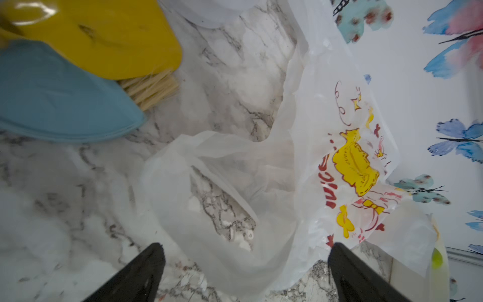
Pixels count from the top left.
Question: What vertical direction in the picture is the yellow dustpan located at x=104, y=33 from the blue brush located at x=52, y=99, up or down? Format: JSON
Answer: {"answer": "up"}

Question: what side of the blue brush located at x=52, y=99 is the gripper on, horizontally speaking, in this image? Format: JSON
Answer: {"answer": "right"}

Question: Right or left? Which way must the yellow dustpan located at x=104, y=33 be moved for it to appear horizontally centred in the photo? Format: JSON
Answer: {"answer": "right"}

